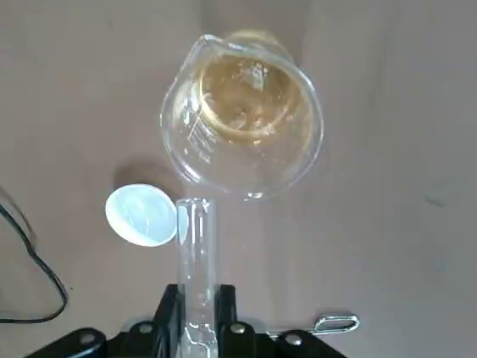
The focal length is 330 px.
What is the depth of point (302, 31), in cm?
21.7
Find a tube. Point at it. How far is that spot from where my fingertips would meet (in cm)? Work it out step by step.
Where the fingertips would meet: pixel (201, 302), depth ≈ 15.6 cm
Tube: pixel (194, 251), depth ≈ 13.8 cm
Forward = object depth - fingertip depth = 13.8 - 15.6 = -1.8 cm
Right of the fingertips ≈ -0.2 cm
Down from the fingertips ≈ -2.7 cm
Straight-line distance = sqrt(forward^2 + right^2 + down^2) = sqrt((-1.8)^2 + (-0.2)^2 + (-2.7)^2) = 3.3 cm
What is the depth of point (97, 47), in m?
0.238
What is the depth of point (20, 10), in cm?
22.9
